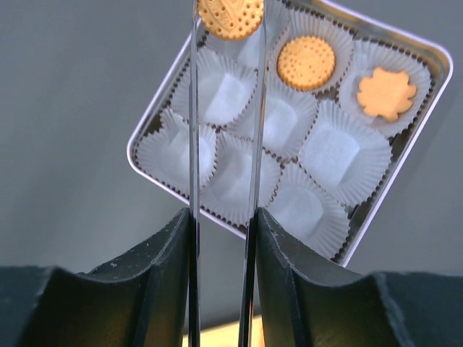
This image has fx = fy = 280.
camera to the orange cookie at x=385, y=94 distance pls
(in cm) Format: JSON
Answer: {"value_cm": 22.9}
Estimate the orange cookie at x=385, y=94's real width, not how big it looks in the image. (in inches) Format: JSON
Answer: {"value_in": 1.6}
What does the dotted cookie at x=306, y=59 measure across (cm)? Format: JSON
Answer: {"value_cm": 4.8}
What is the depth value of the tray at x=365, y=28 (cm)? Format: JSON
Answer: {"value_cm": 21.7}
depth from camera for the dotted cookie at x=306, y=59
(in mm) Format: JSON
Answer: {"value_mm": 244}
